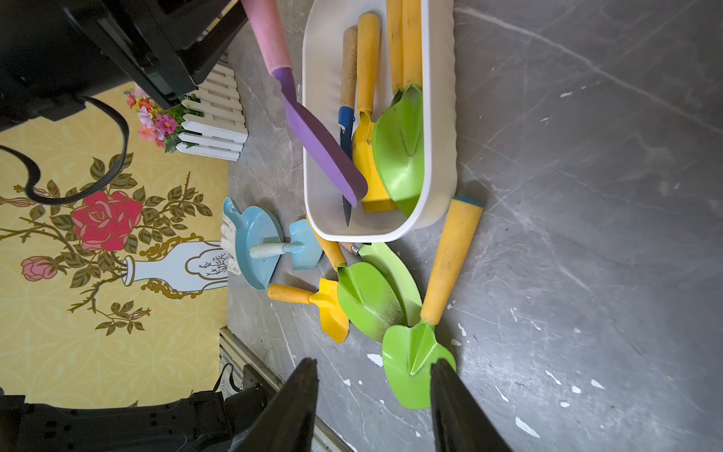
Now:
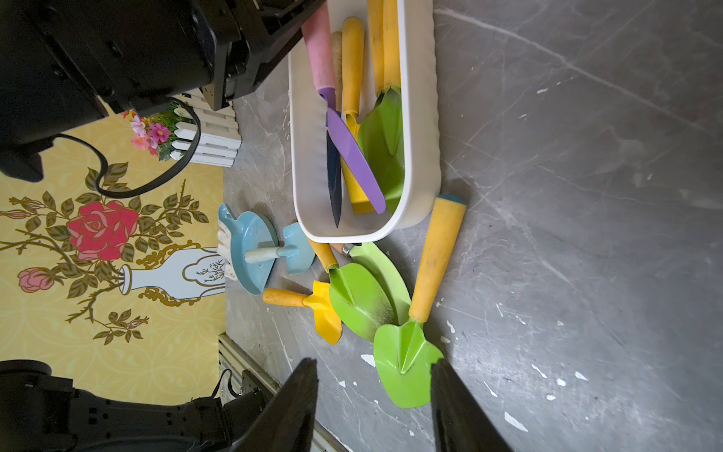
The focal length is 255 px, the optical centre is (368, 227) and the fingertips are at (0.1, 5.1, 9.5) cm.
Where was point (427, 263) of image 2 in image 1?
[441, 265]
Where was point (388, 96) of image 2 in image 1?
[407, 94]
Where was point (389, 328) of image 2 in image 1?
[399, 329]
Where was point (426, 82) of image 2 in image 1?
[446, 81]
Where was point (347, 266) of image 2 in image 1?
[356, 265]
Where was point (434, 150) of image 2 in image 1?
[452, 150]
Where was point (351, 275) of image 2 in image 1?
[360, 274]
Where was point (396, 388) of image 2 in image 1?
[403, 389]
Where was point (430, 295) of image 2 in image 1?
[443, 297]
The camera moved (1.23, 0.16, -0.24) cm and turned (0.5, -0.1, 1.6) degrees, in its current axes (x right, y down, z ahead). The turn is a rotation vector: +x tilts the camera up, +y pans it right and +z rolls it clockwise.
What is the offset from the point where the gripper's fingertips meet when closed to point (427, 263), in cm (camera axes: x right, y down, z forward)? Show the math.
Match in image 1: (441, 265)
Lens distortion: small
Without the rotation = (441, 265) rotated by (-0.5, 0.1, -1.6) degrees = (443, 265)
Disparity in x = 443 - 427 = 16 px
Pixels from centre = 443 - 368 = 75 px
Depth = (focal length * move right - pixels from centre * move ahead) / disparity = (255 * 1.23 - 75 * (-0.24)) / 16 = (313.65 - (-18)) / 16 = 331.65 / 16 = 20.7 cm
Right of the camera: about 4.8 cm
Down from the camera: about 2.7 cm
From the fingertips = (right, down, depth) - fingertips = (4.8, 2.7, 20.7) - (0.1, 5.1, 9.5) = (4.7, -2.4, 11.2) cm
Would closing now pinch that exact spot? no
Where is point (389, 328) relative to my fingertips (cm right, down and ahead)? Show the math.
Match in image 1: (399, 329)
Lens distortion: small
Without the rotation = (399, 329) rotated by (-0.5, 0.1, -1.6) degrees = (402, 331)
Disparity in x = 402 - 389 = 13 px
Pixels from centre = 402 - 368 = 34 px
Depth = (focal length * move right - pixels from centre * move ahead) / disparity = (255 * 1.23 - 34 * (-0.24)) / 13 = (313.65 - (-8.16)) / 13 = 321.81 / 13 = 24.8 cm
Right of the camera: about 2.0 cm
Down from the camera: about 9.2 cm
From the fingertips = (right, down, depth) - fingertips = (2.0, 9.2, 24.8) - (0.1, 5.1, 9.5) = (1.9, 4.1, 15.3) cm
Would closing now pinch that exact spot? no
